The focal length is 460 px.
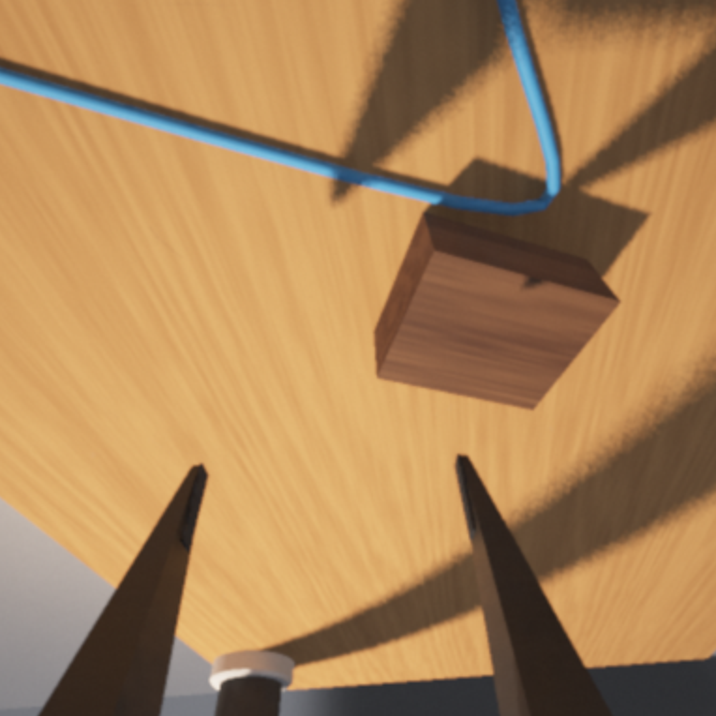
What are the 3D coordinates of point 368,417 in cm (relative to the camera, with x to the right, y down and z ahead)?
(0.5, 3.2, 24.7)

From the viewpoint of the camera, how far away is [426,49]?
135mm

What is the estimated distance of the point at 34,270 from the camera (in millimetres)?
184

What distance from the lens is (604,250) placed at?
0.18 meters

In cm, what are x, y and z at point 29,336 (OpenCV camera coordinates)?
(-14.9, -1.0, 20.6)

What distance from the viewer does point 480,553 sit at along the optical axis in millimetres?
117

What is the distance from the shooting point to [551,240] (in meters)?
0.18

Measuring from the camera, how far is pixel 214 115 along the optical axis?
14.7cm

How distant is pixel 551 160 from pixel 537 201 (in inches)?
0.60

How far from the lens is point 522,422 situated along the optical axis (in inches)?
9.93

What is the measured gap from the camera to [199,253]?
180mm
